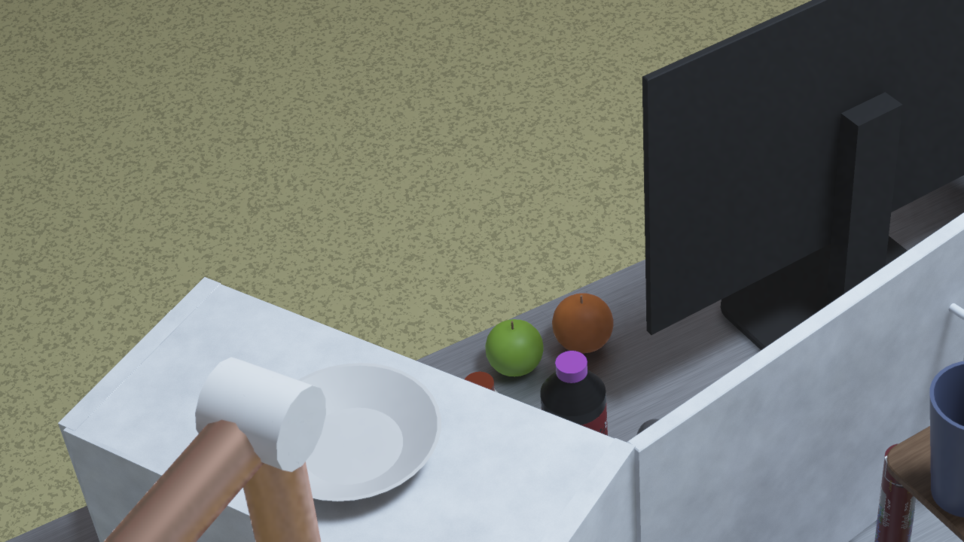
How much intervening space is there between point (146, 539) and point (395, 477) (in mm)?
331

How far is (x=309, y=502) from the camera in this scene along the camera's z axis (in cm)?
110.9

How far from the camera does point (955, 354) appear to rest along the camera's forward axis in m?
1.61

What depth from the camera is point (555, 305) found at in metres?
1.94

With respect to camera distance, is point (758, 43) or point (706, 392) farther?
point (758, 43)

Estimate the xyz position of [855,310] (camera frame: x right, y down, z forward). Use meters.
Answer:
(0.304, 0.032, 1.450)

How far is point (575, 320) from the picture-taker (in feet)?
6.06

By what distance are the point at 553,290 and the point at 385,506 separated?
2.01m

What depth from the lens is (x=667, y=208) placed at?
64.81 inches

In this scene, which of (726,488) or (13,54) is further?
(13,54)

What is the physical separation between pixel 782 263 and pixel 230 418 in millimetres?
883

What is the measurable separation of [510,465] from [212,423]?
1.151 feet

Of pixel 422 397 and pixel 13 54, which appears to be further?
pixel 13 54

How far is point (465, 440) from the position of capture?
1.37 metres

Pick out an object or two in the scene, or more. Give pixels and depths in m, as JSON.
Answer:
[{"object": "monitor", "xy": [796, 157], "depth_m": 1.709}]

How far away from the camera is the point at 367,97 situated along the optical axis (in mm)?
3804

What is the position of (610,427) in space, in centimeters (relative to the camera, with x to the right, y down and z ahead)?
(13.0, 16.0, 180.6)

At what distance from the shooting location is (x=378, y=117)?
12.299 ft
